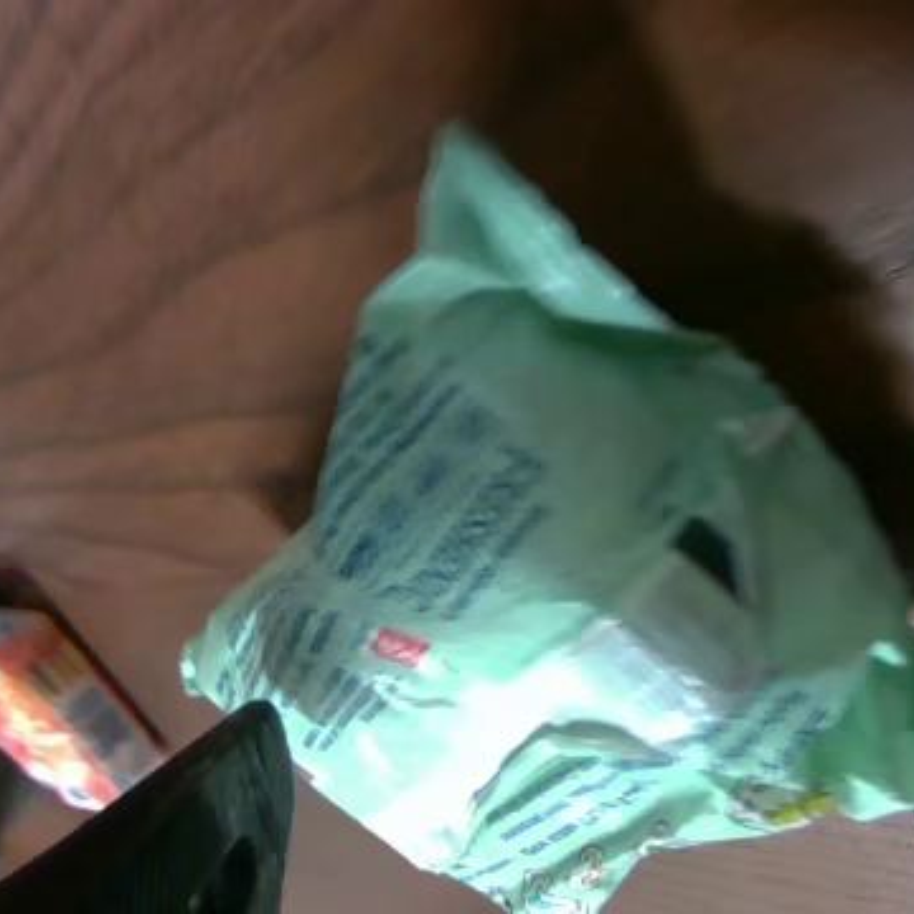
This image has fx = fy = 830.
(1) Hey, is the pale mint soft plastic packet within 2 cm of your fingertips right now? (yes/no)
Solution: no
